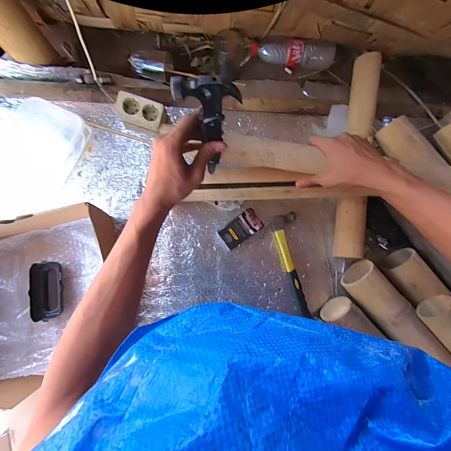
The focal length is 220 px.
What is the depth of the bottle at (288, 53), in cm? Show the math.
Edge pixels: (252, 48), (335, 57)
True size across the line of sight ≈ 23.2 cm
Size in the image = sqrt((335 - 252)^2 + (57 - 48)^2) = 83 px
Distance from the camera = focal length * true size / size in the image = 220 * 23.2 / 83 = 61.5 cm
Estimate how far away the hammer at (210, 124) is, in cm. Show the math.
Edge pixels: (170, 77), (214, 169)
True size across the line of sight ≈ 15.1 cm
Size in the image = sqrt((214 - 170)^2 + (169 - 77)^2) = 102 px
Distance from the camera = focal length * true size / size in the image = 220 * 15.1 / 102 = 32.6 cm
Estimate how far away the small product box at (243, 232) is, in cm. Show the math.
Edge pixels: (222, 241), (257, 216)
True size across the line of sight ≈ 10.3 cm
Size in the image = sqrt((257 - 222)^2 + (241 - 216)^2) = 43 px
Distance from the camera = focal length * true size / size in the image = 220 * 10.3 / 43 = 52.7 cm
